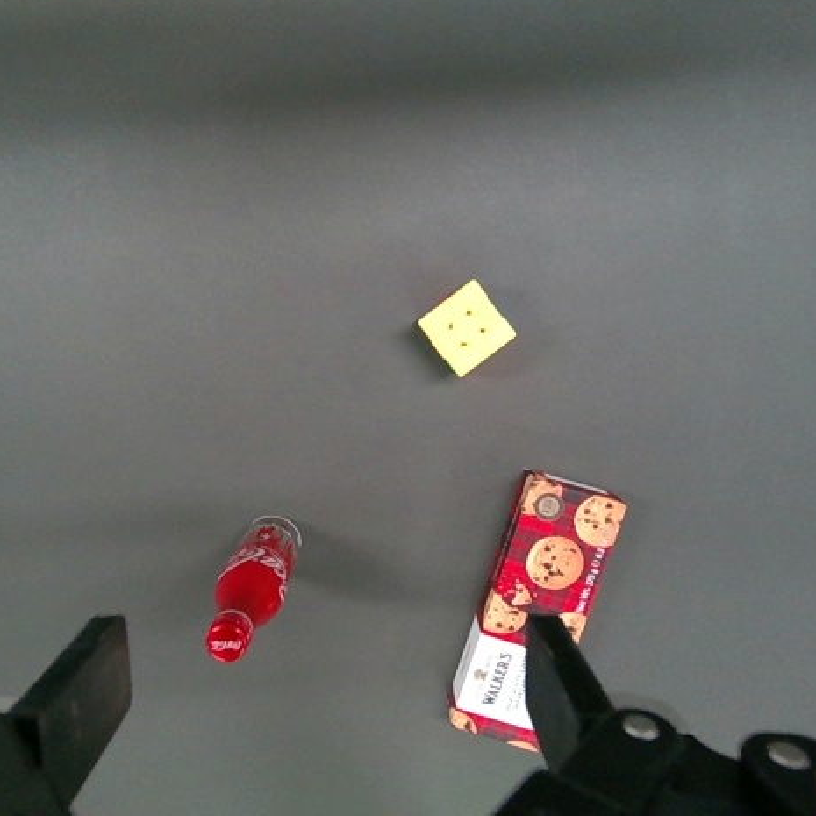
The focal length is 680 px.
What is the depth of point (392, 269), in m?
0.589
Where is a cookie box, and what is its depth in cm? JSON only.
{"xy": [567, 522], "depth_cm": 57.2}
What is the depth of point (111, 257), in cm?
59.7
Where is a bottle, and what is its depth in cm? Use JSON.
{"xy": [251, 588], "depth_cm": 49.1}
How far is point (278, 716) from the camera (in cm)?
64.8
